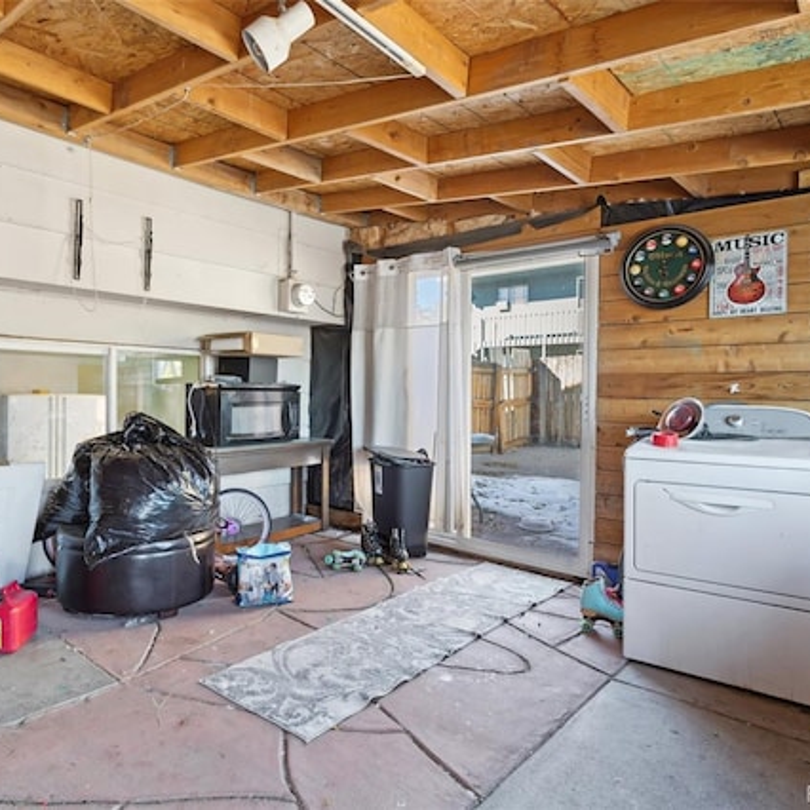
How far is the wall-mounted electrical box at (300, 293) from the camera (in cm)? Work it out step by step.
Edges: (278, 295), (316, 295)
Real size: about 27.0 cm
Size in pixels = 316 - 278 = 38 px
Focal length: about 610 px
Depth = focal length * real size / size in pixels = 610 * 27.0 / 38 = 433.4 cm
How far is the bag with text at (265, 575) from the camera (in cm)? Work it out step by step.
Edges: (264, 543), (264, 606)
Real size: about 33.0 cm
Size in pixels = 606 - 543 = 63 px
Depth = focal length * real size / size in pixels = 610 * 33.0 / 63 = 319.5 cm
